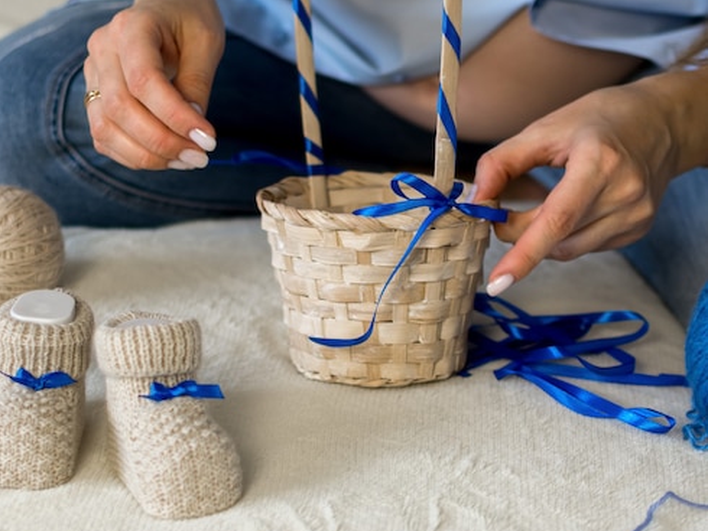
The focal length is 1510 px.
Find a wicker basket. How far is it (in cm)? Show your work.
Position in the image: (357, 276)
Edges: (259, 192), (464, 357)
Size in pixels = √((464 - 259)² + (357 - 192)²) = 263 px
Real size ≈ 14.7 cm
Distance = focal length × real size / size in pixels = 1510 × 14.7 / 263 = 84.4 cm
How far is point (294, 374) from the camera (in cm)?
89.5
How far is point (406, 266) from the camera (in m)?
0.828
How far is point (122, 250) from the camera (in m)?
1.078
